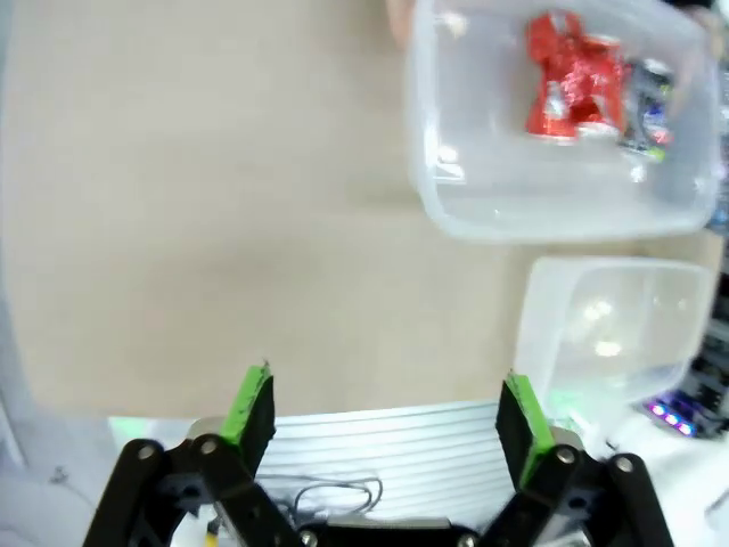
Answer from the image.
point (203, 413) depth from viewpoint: 18 in
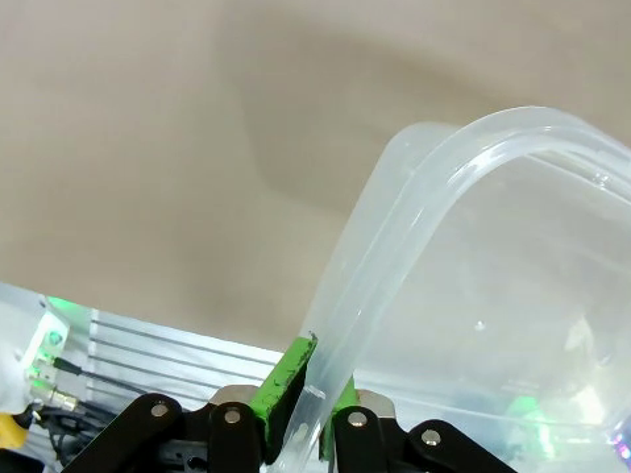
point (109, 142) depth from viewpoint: 11 in
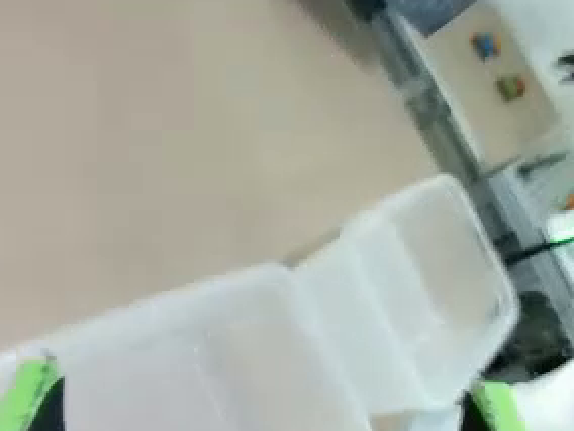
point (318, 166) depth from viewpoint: 42 in
